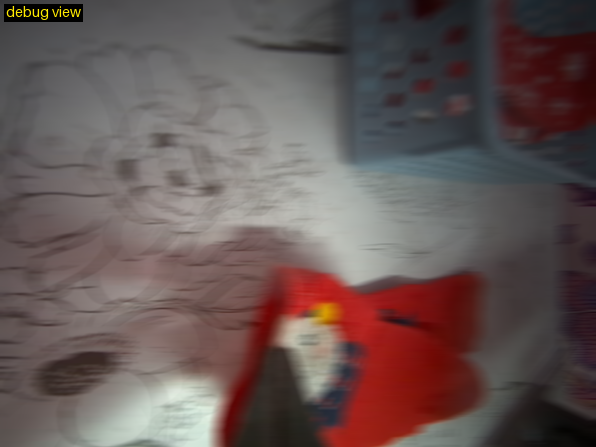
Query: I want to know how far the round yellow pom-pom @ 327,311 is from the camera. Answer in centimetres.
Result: 12.3 centimetres, roughly.
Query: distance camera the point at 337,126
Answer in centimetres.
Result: Around 17.4 centimetres.
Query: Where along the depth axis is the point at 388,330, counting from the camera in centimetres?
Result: It's roughly 17.9 centimetres from the lens.
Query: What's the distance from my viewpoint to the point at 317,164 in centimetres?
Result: Estimated at 16.4 centimetres.
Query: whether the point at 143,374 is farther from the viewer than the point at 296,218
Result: No.
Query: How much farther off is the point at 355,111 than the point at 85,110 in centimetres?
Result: My estimate is 7.5 centimetres.
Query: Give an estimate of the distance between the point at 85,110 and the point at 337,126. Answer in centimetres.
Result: Around 13.9 centimetres, point to point.
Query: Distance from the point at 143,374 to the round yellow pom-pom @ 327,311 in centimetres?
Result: Around 8.5 centimetres.
